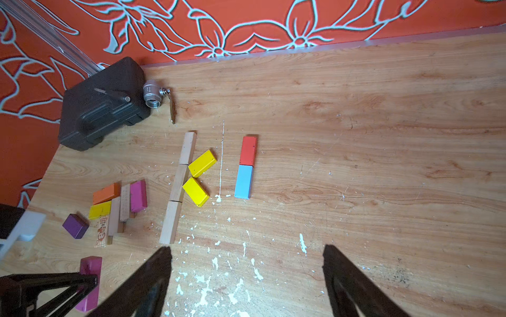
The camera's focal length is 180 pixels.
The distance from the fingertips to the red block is 28.8 cm.
